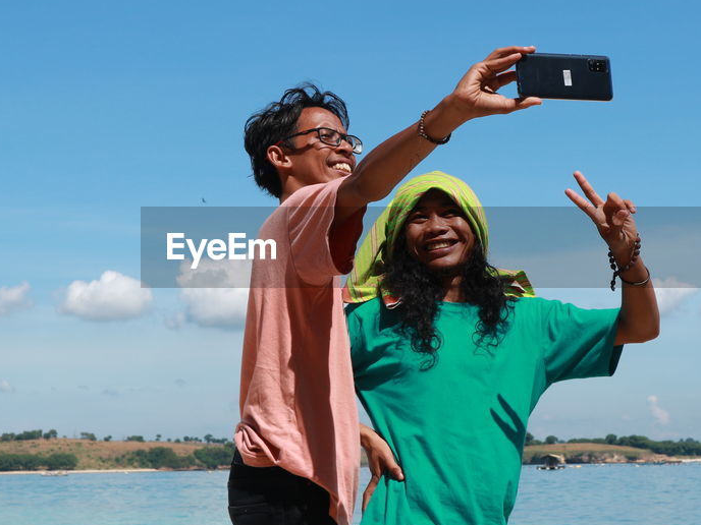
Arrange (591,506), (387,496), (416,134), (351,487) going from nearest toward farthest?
(416,134) < (351,487) < (387,496) < (591,506)

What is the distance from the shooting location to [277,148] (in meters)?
2.57

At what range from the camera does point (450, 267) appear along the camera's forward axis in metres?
2.76

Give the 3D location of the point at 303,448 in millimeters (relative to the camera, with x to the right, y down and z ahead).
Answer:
(-91, 356, 2205)

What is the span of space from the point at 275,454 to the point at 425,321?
0.61 m

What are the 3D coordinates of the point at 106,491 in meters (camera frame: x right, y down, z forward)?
(-12.81, 12.06, 60.42)

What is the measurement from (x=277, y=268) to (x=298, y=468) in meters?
0.38

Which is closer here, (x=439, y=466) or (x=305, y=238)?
(x=305, y=238)

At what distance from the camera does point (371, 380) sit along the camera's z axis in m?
2.70

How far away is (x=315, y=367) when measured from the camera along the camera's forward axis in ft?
7.34

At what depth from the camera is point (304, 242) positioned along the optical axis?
6.65 ft

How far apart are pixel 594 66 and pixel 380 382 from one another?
3.15 ft

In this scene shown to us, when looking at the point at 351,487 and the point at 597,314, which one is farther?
the point at 597,314

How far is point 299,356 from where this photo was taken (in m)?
2.23

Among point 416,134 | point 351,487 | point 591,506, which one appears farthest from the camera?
point 591,506

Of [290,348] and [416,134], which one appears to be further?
[290,348]

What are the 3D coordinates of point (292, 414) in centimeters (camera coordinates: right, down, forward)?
(-11, 29, 222)

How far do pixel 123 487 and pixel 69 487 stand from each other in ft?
11.6

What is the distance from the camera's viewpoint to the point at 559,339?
110 inches

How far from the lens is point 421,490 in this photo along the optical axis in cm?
257

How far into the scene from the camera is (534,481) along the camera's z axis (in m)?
70.1

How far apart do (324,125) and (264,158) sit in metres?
0.18

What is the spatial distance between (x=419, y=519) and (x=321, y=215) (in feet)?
3.00
